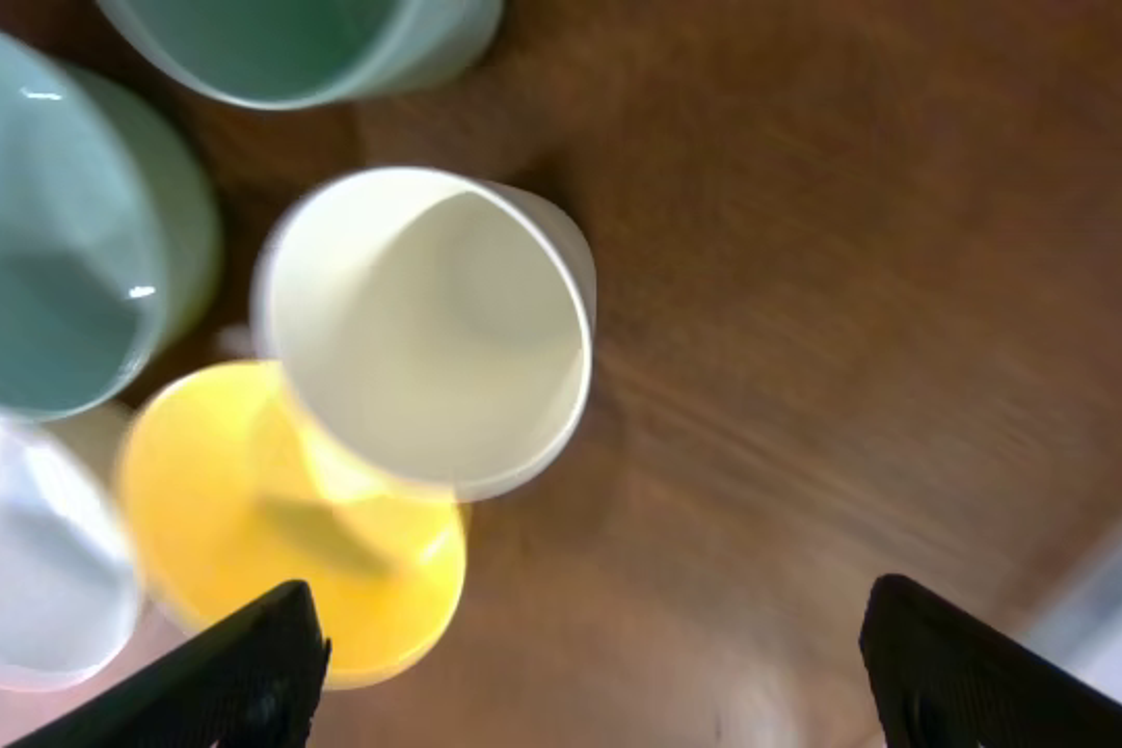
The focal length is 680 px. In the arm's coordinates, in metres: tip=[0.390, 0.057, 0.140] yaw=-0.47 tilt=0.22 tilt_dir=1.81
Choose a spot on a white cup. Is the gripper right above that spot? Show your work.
White cup: at (424, 308)
Spot straight below the gripper: (659, 354)
Gap right in the image ≈ -0.078 m
Gap up in the image ≈ 0.015 m
Image right, in the arm's axes = (cos(yaw), sin(yaw)) = (cos(-0.47), sin(-0.47)) = (0.892, -0.453)
Image up, in the arm's axes = (-sin(yaw), cos(yaw)) = (0.453, 0.892)
Move = gap right × image right + gap up × image up = -0.078 × (0.892, -0.453) + 0.015 × (0.453, 0.892) = (-0.063, 0.049) m
Target = tip + move = (0.390, 0.057) + (-0.063, 0.049) = (0.327, 0.106) m
Length of the move = √((-0.063)² + 0.049²) = 0.080 m
Lined up (within 0.02 m)? 0.080 ≥ 0.02, so no
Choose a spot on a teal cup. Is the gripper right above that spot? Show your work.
Teal cup: at (262, 52)
Spot straight below the gripper: (659, 354)
Gap right in the image ≈ -0.096 m
Gap up in the image ≈ 0.087 m
Image right, in the arm's axes = (cos(yaw), sin(yaw)) = (cos(-0.47), sin(-0.47)) = (0.892, -0.453)
Image up, in the arm's axes = (-sin(yaw), cos(yaw)) = (0.453, 0.892)
Move = gap right × image right + gap up × image up = -0.096 × (0.892, -0.453) + 0.087 × (0.453, 0.892) = (-0.046, 0.121) m
Target = tip + move = (0.390, 0.057) + (-0.046, 0.121) = (0.344, 0.178) m
Length of the move = √((-0.046)² + 0.121²) = 0.129 m
Lined up (within 0.02 m)? 0.129 ≥ 0.02, so no
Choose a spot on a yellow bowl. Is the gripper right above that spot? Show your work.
Yellow bowl: at (239, 526)
Spot straight below the gripper: (659, 354)
Gap right in the image ≈ -0.160 m
Gap up in the image ≈ -0.074 m
Image right, in the arm's axes = (cos(yaw), sin(yaw)) = (cos(-0.47), sin(-0.47)) = (0.892, -0.453)
Image up, in the arm's axes = (-sin(yaw), cos(yaw)) = (0.453, 0.892)
Move = gap right × image right + gap up × image up = -0.160 × (0.892, -0.453) + (-0.074) × (0.453, 0.892) = (-0.176, 0.006) m
Target = tip + move = (0.390, 0.057) + (-0.176, 0.006) = (0.214, 0.063) m
Length of the move = √((-0.176)² + 0.006²) = 0.176 m
Lined up (within 0.02 m)? 0.176 ≥ 0.02, so no
